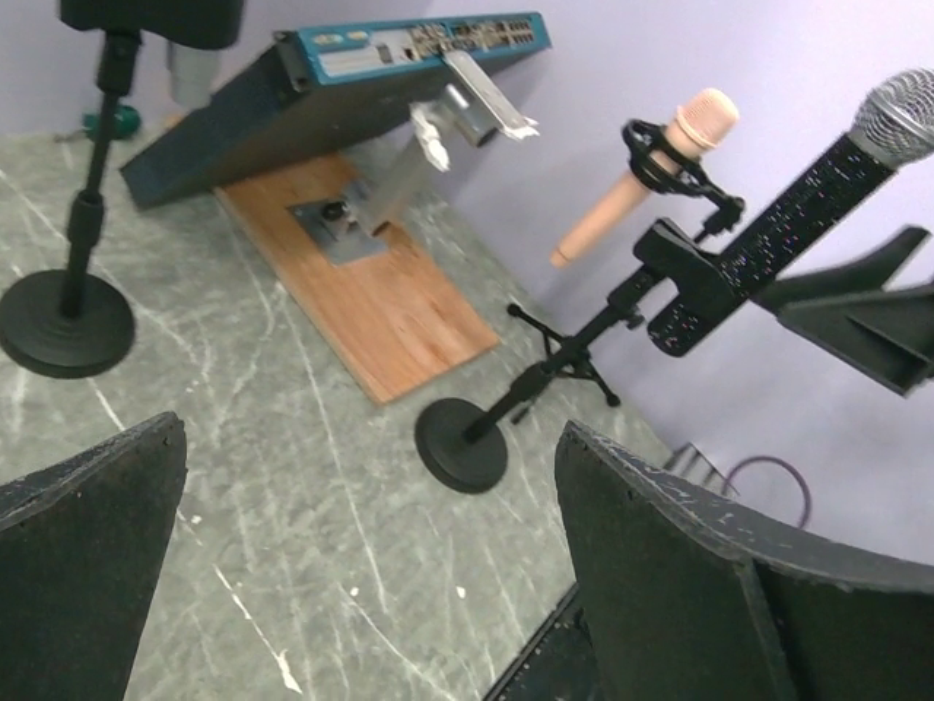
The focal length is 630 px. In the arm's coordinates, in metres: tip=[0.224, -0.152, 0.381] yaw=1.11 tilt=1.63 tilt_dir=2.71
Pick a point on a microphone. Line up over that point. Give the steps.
Microphone: pixel (914, 110)
Going straight down, the gripper lands: below the image
Offset right in the image ≈ 0.281 m
Offset up in the image ≈ 0.249 m
Image right, in the arm's axes = (cos(yaw), sin(yaw)) = (cos(1.11), sin(1.11)) = (0.445, 0.896)
Image up, in the arm's axes = (-sin(yaw), cos(yaw)) = (-0.896, 0.445)
Move = offset right × image right + offset up × image up = 0.281 × (0.445, 0.896) + 0.249 × (-0.896, 0.445) = (-0.098, 0.363) m
Target = tip + move = (0.224, -0.152) + (-0.098, 0.363) = (0.126, 0.211) m
Distance to move = √((-0.098)² + 0.363²) = 0.376 m
Lined up to begin with (within 0.02 m)? 0.376 ≥ 0.02, so no
